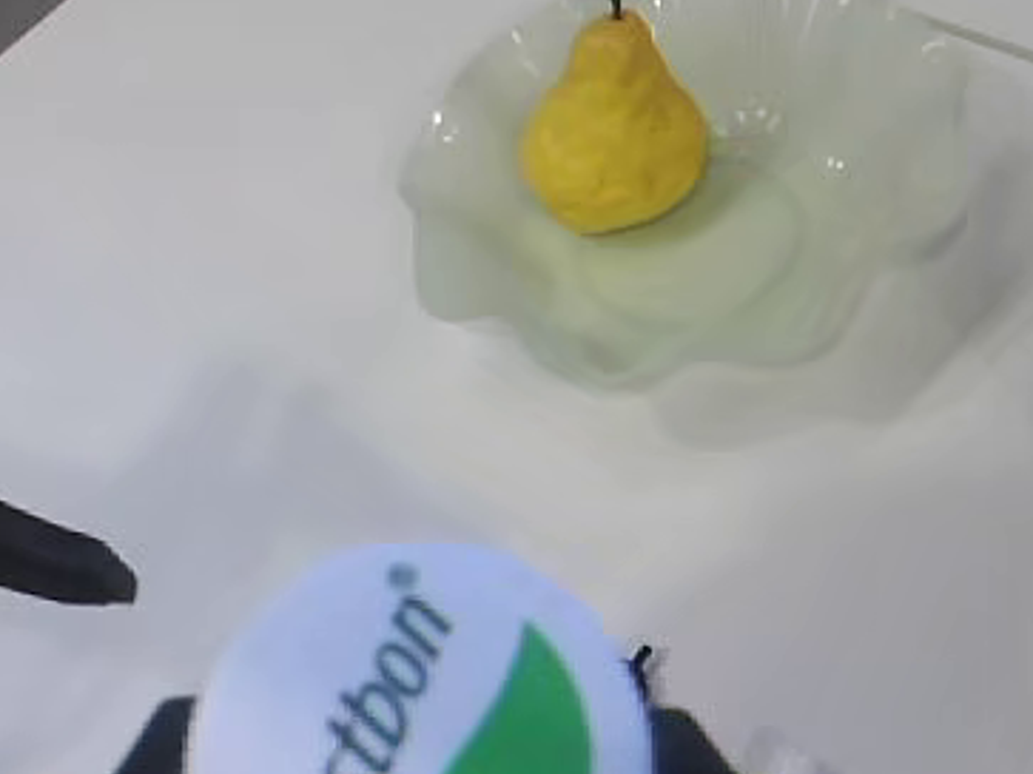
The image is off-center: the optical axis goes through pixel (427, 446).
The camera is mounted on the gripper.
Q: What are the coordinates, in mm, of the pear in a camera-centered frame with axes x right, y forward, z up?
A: 74, 554, 121
